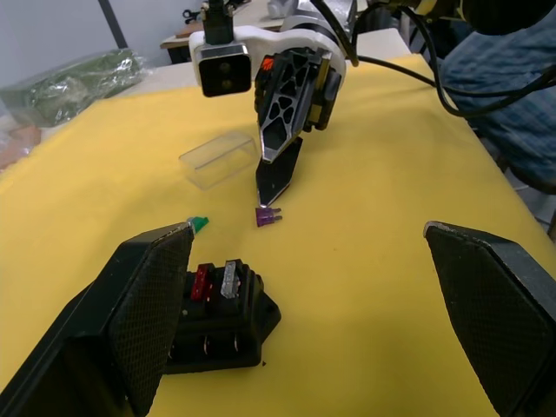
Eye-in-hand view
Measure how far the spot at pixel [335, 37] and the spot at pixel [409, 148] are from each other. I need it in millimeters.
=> 104mm.
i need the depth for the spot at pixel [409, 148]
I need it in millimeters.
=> 278mm.
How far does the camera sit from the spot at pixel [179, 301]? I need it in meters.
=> 0.090m.
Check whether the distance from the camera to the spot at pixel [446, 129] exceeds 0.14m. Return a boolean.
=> True
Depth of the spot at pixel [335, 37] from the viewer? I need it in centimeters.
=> 24.5cm.
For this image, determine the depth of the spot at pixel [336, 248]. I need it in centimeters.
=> 20.9cm.
